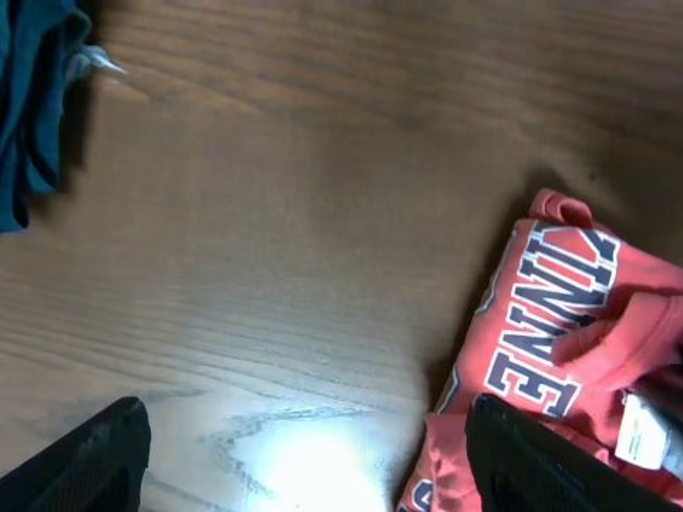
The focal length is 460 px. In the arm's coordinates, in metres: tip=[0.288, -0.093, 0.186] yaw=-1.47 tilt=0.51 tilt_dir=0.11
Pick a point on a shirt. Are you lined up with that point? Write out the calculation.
Shirt: pixel (562, 342)
Going straight down, the gripper lands at: (309, 327)
Gap right in the picture ≈ 0.125 m
Gap up in the picture ≈ 0.000 m
Picture right, in the arm's axes = (cos(yaw), sin(yaw)) = (cos(-1.47), sin(-1.47)) = (0.101, -0.995)
Picture up, in the arm's axes = (-sin(yaw), cos(yaw)) = (0.995, 0.101)
Move = gap right × picture right + gap up × picture up = 0.125 × (0.101, -0.995) + 0.000 × (0.995, 0.101) = (0.013, -0.124) m
Goal = tip + move = (0.288, -0.093) + (0.013, -0.124) = (0.301, -0.217) m
Length of the move = √(0.013² + (-0.124)²) = 0.125 m
Lined up (within 0.02 m)? 0.125 ≥ 0.02, so no
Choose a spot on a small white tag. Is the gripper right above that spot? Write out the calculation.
Small white tag: pixel (100, 61)
Going straight down, the gripper lands at: (309, 327)
Gap right in the picture ≈ -0.138 m
Gap up in the picture ≈ 0.170 m
Picture right, in the arm's axes = (cos(yaw), sin(yaw)) = (cos(-1.47), sin(-1.47)) = (0.101, -0.995)
Picture up, in the arm's axes = (-sin(yaw), cos(yaw)) = (0.995, 0.101)
Move = gap right × picture right + gap up × picture up = -0.138 × (0.101, -0.995) + 0.170 × (0.995, 0.101) = (0.155, 0.154) m
Goal = tip + move = (0.288, -0.093) + (0.155, 0.154) = (0.443, 0.061) m
Length of the move = √(0.155² + 0.154²) = 0.218 m
Lined up (within 0.02 m)? 0.218 ≥ 0.02, so no
